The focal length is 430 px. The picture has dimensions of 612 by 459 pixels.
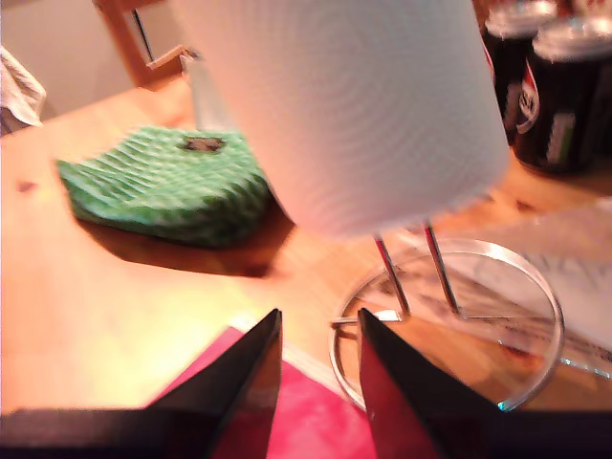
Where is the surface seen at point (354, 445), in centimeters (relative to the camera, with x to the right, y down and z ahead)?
(2.2, 11.5, 23.5)

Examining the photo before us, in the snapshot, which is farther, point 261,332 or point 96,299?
point 96,299

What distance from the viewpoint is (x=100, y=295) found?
35.7 cm

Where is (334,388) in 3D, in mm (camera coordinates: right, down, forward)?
(13, 95, 262)

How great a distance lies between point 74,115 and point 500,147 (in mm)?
695

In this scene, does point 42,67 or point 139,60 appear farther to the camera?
point 42,67

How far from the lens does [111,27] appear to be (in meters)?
0.678

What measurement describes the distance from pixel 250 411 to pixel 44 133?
694 mm

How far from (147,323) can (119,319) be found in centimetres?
2.6

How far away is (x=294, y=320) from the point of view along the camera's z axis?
30.7 cm

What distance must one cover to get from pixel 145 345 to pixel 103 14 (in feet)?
1.919

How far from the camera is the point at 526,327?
0.274 m

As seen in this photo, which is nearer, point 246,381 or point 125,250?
point 246,381

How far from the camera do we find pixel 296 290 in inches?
12.96

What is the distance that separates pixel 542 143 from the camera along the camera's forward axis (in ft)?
1.223

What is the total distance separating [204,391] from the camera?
0.084 m

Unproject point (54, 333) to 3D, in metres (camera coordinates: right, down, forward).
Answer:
(-0.197, 0.077, 0.332)

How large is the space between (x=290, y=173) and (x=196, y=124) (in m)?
0.384

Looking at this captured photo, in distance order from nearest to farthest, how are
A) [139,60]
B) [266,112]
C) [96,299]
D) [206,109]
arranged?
[266,112] < [96,299] < [206,109] < [139,60]

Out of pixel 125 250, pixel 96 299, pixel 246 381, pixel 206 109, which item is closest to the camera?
pixel 246 381

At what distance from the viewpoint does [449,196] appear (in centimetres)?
15.5

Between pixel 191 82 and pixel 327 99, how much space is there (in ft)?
1.261

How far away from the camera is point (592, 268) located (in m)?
0.302
